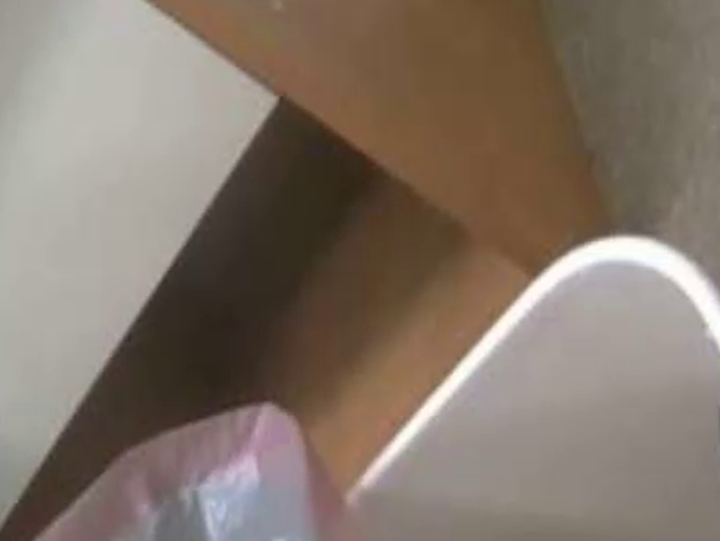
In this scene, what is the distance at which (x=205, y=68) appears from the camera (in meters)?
0.41

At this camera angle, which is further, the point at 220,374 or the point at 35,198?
the point at 220,374

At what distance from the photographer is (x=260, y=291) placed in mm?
865

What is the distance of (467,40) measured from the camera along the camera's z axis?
605 mm

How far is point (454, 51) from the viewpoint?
579 millimetres

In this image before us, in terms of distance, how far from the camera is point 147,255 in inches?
18.78

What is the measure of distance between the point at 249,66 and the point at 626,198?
32.0 cm

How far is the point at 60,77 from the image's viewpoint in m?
0.40

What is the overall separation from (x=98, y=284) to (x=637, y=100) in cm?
38.9

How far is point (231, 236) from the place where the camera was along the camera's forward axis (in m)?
0.91

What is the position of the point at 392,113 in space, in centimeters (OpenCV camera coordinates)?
(1.5, -6.1, 47.5)

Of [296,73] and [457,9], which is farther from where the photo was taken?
[457,9]

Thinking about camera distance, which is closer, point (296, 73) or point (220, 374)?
point (296, 73)

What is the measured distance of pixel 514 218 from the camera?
0.52m

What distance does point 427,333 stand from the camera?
0.67 m

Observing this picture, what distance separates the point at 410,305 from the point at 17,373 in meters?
0.30

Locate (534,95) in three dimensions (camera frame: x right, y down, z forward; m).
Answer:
(0.120, -0.091, 0.648)

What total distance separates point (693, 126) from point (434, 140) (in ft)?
0.69

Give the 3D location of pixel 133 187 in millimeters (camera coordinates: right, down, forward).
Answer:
(-118, -32, 448)

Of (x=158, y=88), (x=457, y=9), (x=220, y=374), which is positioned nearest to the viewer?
(x=158, y=88)

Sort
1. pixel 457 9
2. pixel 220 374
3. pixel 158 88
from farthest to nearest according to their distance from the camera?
pixel 220 374 → pixel 457 9 → pixel 158 88

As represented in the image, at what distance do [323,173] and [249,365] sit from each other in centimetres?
15.4

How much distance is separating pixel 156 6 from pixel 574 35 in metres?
0.41
